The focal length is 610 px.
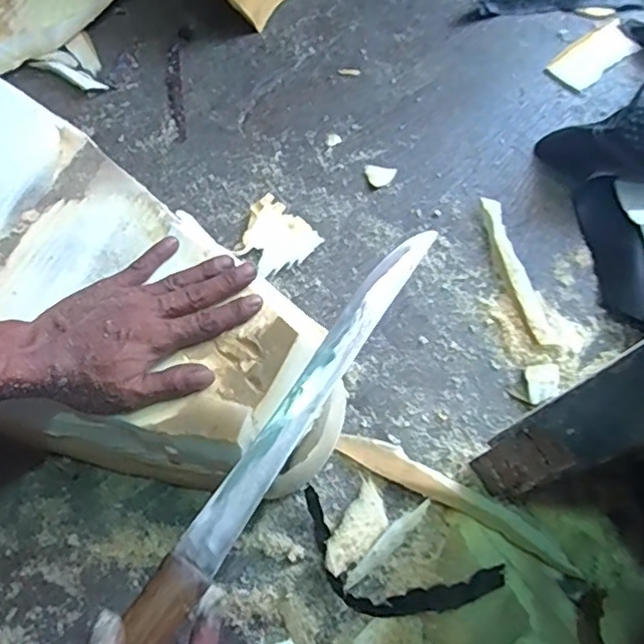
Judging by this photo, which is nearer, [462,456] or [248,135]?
[462,456]

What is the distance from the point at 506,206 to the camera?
71.2cm

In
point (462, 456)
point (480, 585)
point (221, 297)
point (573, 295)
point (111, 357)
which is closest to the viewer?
point (111, 357)

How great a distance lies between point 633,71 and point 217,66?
0.530 m

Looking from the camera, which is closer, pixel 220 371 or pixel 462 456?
pixel 220 371

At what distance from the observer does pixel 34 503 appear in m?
0.529

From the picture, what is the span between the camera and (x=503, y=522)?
553mm

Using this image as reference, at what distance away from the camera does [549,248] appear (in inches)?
27.40

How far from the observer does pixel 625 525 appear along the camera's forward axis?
23.25 inches

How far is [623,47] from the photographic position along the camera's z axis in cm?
81.6

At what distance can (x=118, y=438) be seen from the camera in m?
0.474

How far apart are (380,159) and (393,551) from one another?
42.8 cm

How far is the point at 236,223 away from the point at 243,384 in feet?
0.853

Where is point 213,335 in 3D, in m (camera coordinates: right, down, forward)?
(-0.084, 0.010, 0.461)

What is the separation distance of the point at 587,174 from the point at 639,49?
9.59 inches

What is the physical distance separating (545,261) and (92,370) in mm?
500

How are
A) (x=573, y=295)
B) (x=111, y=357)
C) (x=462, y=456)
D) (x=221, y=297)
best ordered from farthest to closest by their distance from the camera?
(x=573, y=295)
(x=462, y=456)
(x=221, y=297)
(x=111, y=357)

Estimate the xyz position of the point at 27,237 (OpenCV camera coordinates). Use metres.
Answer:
(-0.246, -0.071, 0.492)

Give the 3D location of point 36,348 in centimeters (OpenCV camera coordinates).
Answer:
(-19.9, 1.8, 41.0)

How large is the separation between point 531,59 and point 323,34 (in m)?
0.266

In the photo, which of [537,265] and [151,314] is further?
[537,265]

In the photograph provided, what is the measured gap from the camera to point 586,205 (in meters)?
0.704

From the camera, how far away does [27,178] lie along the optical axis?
1.664 feet
